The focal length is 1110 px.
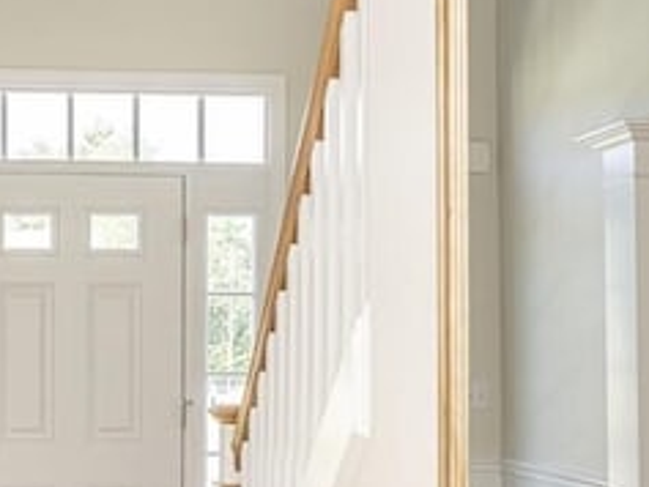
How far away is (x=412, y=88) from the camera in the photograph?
56.0 inches

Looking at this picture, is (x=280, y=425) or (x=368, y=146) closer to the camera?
(x=368, y=146)

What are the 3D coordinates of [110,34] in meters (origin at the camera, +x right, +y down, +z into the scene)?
(-0.85, -0.83, 4.44)

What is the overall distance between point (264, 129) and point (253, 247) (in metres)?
0.48

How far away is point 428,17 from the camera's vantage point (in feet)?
4.52

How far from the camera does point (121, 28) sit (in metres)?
4.45

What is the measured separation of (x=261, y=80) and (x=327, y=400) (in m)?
2.93

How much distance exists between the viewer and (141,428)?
171 inches

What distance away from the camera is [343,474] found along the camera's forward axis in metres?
1.67

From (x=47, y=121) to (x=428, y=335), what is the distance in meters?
3.38

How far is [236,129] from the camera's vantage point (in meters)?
4.60

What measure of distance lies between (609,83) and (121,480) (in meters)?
3.66

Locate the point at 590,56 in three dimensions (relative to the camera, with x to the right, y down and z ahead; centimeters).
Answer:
(22, -15, 101)

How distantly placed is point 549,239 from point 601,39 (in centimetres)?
19

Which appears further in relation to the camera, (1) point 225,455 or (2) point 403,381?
(1) point 225,455

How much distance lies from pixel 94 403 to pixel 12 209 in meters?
0.84

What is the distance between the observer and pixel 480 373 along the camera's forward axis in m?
1.20

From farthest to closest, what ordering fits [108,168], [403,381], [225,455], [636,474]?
[108,168], [225,455], [403,381], [636,474]

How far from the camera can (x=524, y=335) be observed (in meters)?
1.12

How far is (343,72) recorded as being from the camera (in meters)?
1.80

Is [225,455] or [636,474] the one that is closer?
[636,474]

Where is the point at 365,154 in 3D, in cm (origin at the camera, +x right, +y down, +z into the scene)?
(5, -12, 161)

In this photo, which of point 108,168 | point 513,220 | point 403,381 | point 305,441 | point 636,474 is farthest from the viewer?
point 108,168
